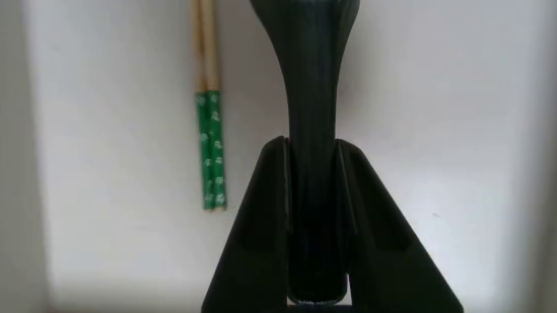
* **distance camera to the point at [15, 245] (centimetres):** 19.9
* **spatial distance the chopsticks located at [207, 129] to the point at [101, 68] (centimetres):** 6.8
* **the chopsticks located at [207, 129] z-depth (centimetres):** 19.1
* **the point at [95, 217]–the point at [117, 219] distance (centimetres):** 1.4
* **the point at [195, 165] depth (centimetres):** 20.0
